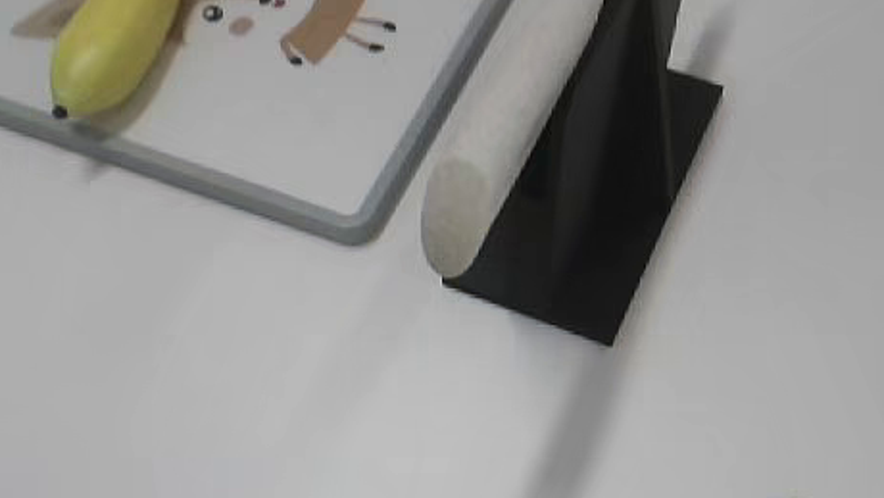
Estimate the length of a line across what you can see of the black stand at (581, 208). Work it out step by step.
Actual size ≈ 15.2 cm
Edge pixels: (529, 314), (678, 16)
Apparent size = sqrt((678 - 529)^2 + (314 - 16)^2) = 333 px
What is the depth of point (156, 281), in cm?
39.7
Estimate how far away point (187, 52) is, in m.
0.449
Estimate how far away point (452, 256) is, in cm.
24.3
